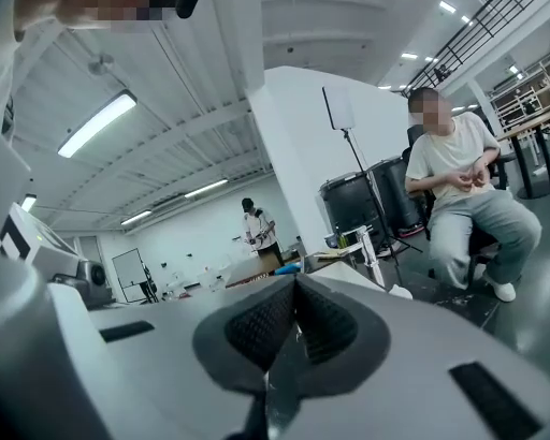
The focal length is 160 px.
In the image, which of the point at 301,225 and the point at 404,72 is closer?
the point at 301,225

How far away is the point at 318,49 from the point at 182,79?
208.84 inches

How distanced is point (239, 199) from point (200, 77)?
3.640 m

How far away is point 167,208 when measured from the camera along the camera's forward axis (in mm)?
4416

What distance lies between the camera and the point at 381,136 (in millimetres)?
2345

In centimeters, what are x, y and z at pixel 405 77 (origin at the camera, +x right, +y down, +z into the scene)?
(582.3, -636.2, 421.2)

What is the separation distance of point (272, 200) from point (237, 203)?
3.415 feet

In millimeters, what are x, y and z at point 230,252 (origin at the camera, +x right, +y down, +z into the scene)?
(-1363, 1009, 4964)

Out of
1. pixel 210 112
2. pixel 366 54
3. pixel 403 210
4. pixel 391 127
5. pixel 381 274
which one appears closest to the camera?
pixel 381 274

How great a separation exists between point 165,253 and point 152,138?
4.027 metres

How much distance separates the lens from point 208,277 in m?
4.890

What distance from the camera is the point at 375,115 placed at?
7.751 feet

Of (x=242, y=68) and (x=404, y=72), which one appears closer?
(x=242, y=68)

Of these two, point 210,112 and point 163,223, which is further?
point 163,223

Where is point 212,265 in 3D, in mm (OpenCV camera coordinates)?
(-1950, 1431, 4952)

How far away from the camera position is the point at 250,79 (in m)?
1.369

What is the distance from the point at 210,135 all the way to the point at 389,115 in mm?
3503

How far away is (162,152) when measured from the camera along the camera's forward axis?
244.8cm

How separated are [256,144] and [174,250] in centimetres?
417.1

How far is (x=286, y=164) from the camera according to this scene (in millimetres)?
1529

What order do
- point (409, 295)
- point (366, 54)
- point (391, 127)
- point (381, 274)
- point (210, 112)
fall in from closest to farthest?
point (409, 295) → point (381, 274) → point (210, 112) → point (391, 127) → point (366, 54)

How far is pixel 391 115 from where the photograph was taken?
2.345 m

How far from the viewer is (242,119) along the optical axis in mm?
2411
